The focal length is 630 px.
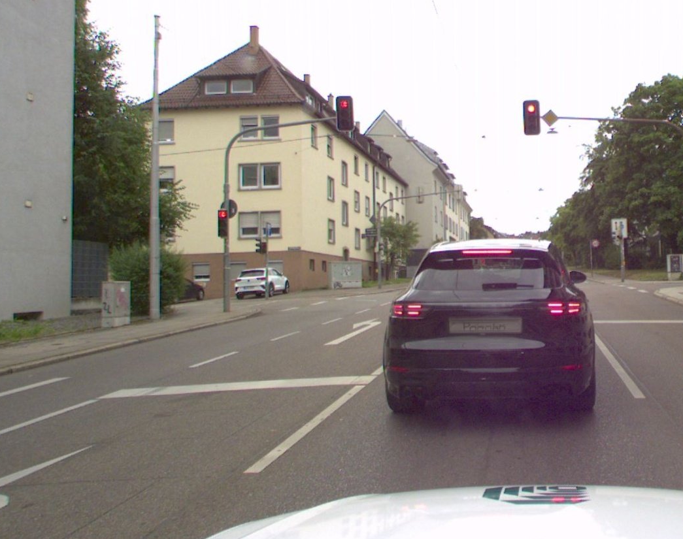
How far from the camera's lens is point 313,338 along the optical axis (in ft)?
42.0

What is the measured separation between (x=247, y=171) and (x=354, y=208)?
30.5 feet

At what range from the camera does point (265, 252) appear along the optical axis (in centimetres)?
3315

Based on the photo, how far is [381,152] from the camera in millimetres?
64945

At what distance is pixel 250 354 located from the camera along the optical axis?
11489mm

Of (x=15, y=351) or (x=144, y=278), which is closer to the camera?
(x=15, y=351)

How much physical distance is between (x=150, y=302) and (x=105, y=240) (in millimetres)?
3780

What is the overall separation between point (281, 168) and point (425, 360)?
35.5 metres

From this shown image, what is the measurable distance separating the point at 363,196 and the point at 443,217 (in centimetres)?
2537

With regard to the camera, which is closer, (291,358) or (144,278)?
(291,358)

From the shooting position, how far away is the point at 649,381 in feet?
21.9

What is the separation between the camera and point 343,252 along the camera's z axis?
4735 cm

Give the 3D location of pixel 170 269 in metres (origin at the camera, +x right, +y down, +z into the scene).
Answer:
(-4.46, -0.04, 20.29)

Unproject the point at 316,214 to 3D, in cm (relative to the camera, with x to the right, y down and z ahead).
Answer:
(-107, -346, 4218)

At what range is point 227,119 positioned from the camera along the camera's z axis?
41266mm

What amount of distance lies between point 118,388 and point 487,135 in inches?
842

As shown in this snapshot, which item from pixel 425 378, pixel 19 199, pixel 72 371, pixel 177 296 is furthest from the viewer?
pixel 177 296

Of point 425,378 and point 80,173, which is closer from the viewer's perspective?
point 425,378

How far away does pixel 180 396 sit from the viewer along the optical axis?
26.6 feet

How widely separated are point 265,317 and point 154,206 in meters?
4.21

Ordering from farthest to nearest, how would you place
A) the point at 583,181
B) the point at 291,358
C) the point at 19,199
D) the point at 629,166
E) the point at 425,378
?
the point at 583,181 > the point at 629,166 > the point at 19,199 > the point at 291,358 > the point at 425,378

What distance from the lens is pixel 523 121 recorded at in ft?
60.3

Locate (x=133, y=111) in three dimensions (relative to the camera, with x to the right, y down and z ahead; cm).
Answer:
(-648, -527, 2400)
